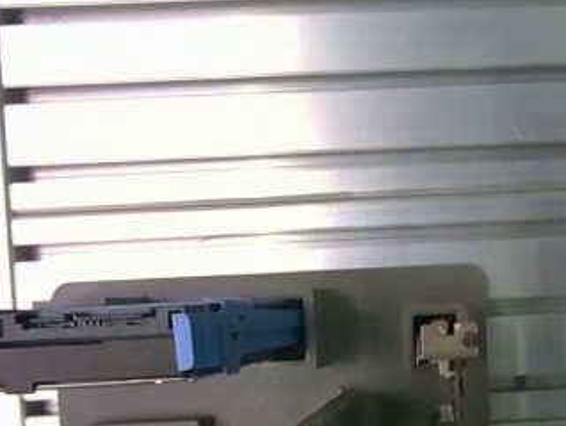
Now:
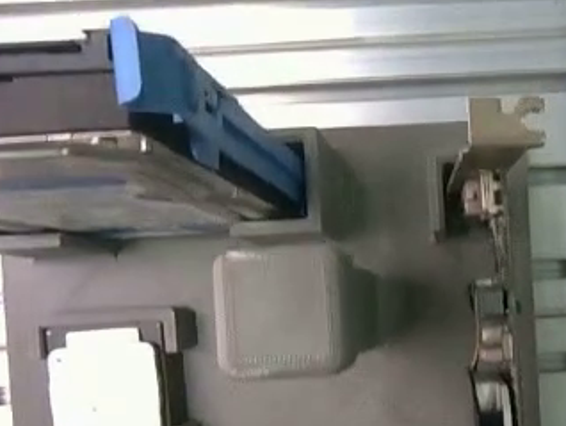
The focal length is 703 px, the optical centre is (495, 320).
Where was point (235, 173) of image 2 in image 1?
[251, 357]
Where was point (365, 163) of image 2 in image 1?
[352, 297]
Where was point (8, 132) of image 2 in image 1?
[99, 378]
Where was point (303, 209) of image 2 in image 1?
[302, 351]
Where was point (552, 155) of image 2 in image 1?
[508, 291]
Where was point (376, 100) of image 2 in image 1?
[362, 245]
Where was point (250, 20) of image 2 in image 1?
[258, 178]
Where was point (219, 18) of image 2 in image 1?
[233, 177]
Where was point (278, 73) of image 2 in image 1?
[281, 222]
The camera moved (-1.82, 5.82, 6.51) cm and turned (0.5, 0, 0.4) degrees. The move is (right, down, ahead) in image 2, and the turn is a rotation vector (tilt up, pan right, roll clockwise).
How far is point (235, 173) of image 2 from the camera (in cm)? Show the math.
In image 1: (251, 357)
Lens distortion: small
With the camera's turn undone = (251, 357) rotated by (-0.5, 0, -0.4) degrees = (251, 365)
Parallax in y = 365 − 173 = 192 px
Pixels from centre = 365 − 320 = 45 px
Depth = (focal length × move down − pixels from centre × move ahead) ÷ parallax = (703 × 5.82 − 45 × 6.51) ÷ 192 = (4091.46 − 292.95) ÷ 192 = 3798.51 ÷ 192 = 19.8 cm
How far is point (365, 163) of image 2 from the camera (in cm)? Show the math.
In image 1: (352, 297)
Lens distortion: small
With the camera's turn undone = (352, 297) rotated by (-0.5, 0, -0.4) degrees = (352, 304)
Parallax in y = 304 − 163 = 141 px
Pixels from centre = 304 − 320 = -16 px
Depth = (focal length × move down − pixels from centre × move ahead) ÷ parallax = (703 × 5.82 − (-16) × 6.51) ÷ 141 = (4091.46 − (-104.16)) ÷ 141 = 4195.62 ÷ 141 = 29.8 cm
